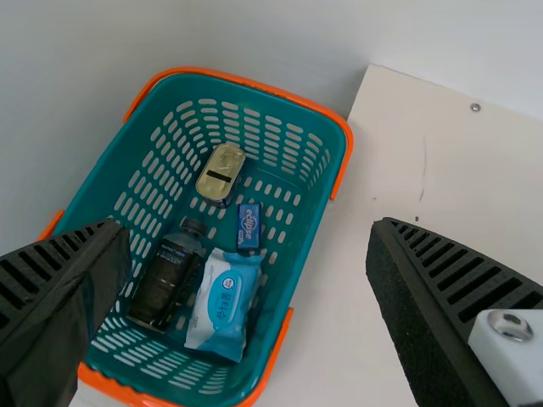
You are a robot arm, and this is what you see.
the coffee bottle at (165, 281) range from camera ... 457 mm.
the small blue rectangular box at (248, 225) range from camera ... 532 mm.
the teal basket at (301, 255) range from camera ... 337 mm.
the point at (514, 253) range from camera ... 405 mm.
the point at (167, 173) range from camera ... 497 mm.
